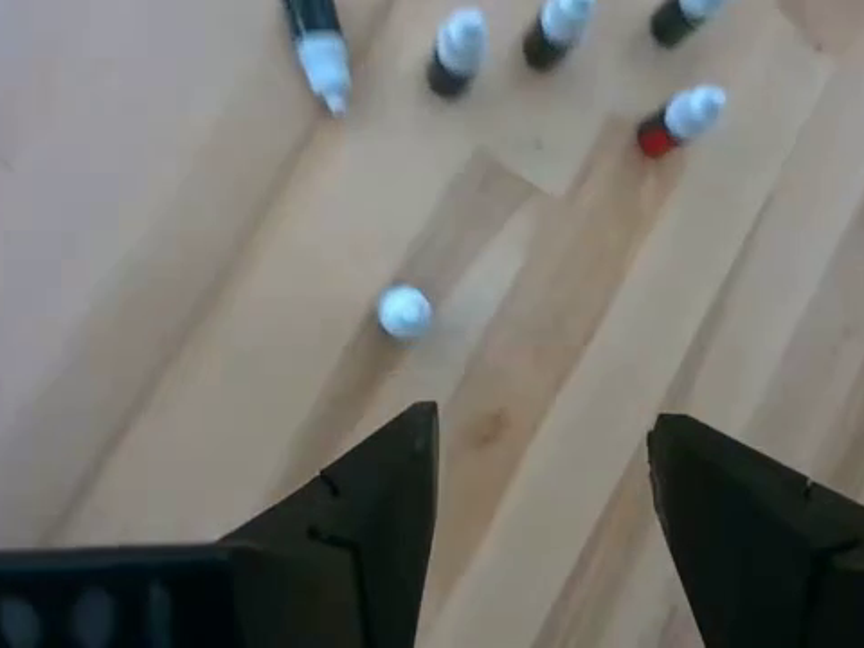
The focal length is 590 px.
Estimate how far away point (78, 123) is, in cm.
20.4
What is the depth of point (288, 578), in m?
0.043
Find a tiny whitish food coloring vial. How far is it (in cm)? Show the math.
Pixel: (463, 35)
Edges: (434, 45), (482, 59)
Size in the image = sqrt((482 - 434)^2 + (59 - 45)^2) = 50 px
True size: about 1.8 cm
Distance from the camera = focal length * true size / size in the image = 590 * 1.8 / 50 = 21.2 cm
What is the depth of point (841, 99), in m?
0.286
